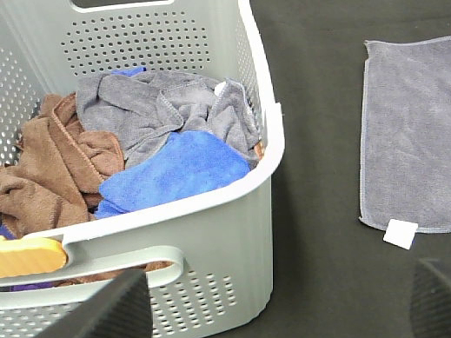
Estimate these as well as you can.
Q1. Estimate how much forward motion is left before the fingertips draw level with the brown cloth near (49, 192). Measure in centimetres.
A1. 26.1 cm

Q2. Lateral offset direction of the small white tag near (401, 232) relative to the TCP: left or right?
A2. right

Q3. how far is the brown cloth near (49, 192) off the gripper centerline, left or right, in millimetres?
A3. left: 201 mm

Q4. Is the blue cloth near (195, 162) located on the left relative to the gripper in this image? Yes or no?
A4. yes

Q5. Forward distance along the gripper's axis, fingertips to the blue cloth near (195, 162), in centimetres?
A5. 29.5 cm

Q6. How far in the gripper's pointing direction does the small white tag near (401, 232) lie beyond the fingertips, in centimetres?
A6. 28.1 cm

